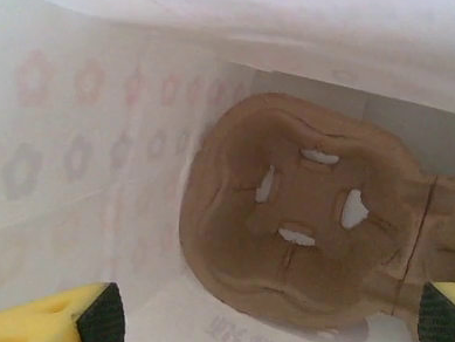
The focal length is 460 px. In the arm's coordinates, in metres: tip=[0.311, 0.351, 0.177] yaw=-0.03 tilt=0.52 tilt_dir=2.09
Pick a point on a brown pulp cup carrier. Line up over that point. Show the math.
Brown pulp cup carrier: pixel (304, 211)
Going straight down, the gripper lands at: (355, 194)
Error right in the picture ≈ -0.028 m
Error up in the picture ≈ -0.010 m
Picture right, in the arm's axes = (cos(yaw), sin(yaw)) = (cos(-0.03), sin(-0.03)) = (1.000, -0.030)
Picture up, in the arm's axes = (-sin(yaw), cos(yaw)) = (0.030, 1.000)
Move = error right · picture right + error up · picture up = -0.028 · (1.000, -0.030) + (-0.010) · (0.030, 1.000) = (-0.028, -0.009) m
Goal = tip + move = (0.311, 0.351) + (-0.028, -0.009) = (0.283, 0.342) m
Length of the move = √((-0.028)² + (-0.009)²) = 0.029 m
Lined up before the move (within 0.02 m)? 0.029 ≥ 0.02, so no
